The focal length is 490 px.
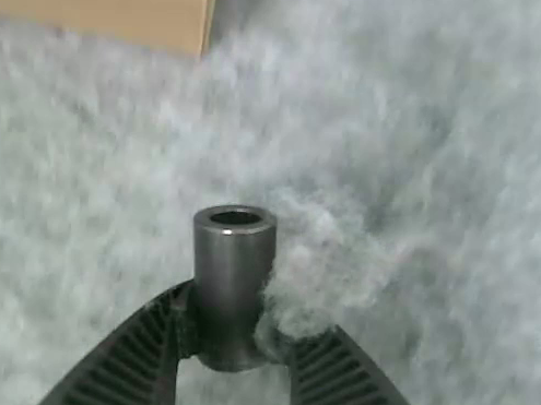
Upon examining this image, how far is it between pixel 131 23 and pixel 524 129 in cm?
12.6

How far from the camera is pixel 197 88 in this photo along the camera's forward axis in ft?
0.492

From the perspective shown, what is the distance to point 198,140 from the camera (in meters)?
0.148

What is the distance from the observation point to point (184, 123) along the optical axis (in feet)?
0.486

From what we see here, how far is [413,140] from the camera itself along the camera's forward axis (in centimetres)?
15.7

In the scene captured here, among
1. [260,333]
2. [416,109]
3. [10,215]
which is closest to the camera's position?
[260,333]

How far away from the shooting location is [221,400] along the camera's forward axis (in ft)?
0.458

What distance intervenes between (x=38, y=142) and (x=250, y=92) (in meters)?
0.064

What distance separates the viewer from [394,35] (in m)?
0.161

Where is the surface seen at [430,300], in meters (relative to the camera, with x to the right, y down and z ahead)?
(0.049, 0.030, 0.152)

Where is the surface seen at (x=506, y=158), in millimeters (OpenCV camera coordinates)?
(76, -14, 160)

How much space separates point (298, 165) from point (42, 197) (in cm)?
7.5

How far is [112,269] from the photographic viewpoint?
140 millimetres

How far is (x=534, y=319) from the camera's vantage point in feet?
0.509

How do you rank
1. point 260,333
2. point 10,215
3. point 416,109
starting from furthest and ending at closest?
point 416,109 > point 10,215 > point 260,333

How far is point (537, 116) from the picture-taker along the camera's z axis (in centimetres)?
16.4

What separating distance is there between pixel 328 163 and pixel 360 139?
0.042 feet

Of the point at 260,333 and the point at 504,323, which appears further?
the point at 504,323

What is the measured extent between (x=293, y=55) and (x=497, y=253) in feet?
0.294

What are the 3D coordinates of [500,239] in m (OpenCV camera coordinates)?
(0.073, 0.012, 0.157)

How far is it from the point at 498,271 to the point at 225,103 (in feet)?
0.328

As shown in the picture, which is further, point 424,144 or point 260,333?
point 424,144
